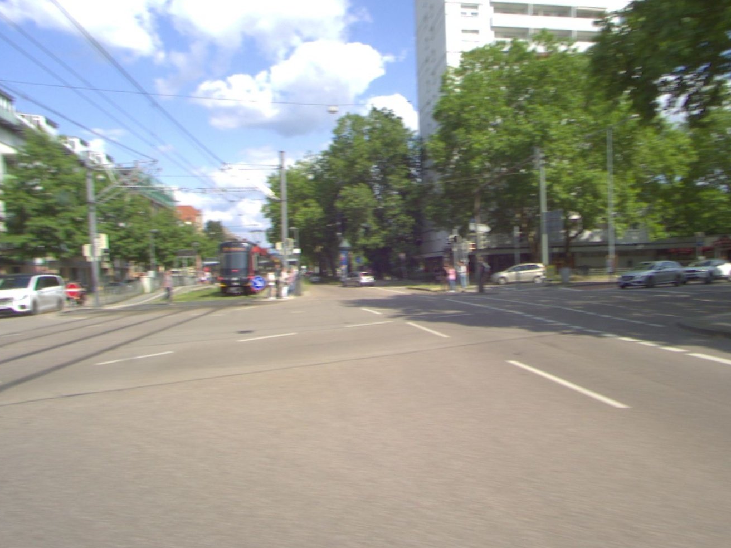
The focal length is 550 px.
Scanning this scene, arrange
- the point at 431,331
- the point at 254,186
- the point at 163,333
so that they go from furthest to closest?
the point at 254,186, the point at 163,333, the point at 431,331

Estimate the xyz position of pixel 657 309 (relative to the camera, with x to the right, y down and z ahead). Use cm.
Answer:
(940, 111, 1698)

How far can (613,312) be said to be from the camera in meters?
16.4

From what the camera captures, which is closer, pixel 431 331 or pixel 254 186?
pixel 431 331

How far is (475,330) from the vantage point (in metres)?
12.7

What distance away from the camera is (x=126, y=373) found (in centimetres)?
858

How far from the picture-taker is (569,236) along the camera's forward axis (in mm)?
59205

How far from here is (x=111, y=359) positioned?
10.1 m

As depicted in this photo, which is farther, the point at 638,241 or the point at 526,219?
the point at 638,241

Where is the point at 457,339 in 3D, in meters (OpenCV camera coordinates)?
(1.93, 1.31, 11.27)

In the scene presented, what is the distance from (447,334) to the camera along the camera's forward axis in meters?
12.0

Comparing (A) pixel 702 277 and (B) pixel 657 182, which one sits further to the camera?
(B) pixel 657 182

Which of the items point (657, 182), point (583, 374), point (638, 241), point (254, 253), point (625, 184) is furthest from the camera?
point (638, 241)

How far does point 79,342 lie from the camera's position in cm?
1295

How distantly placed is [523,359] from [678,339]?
428cm

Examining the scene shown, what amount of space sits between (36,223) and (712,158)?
2433 inches

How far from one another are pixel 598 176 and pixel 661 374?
35238 mm

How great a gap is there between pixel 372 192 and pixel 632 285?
5002 cm

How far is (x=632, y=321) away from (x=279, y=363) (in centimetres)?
993

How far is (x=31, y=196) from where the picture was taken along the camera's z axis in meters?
45.7

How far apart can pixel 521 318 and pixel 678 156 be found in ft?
147

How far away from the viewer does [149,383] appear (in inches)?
307

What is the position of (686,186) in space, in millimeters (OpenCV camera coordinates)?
(35496, -9260, 58263)
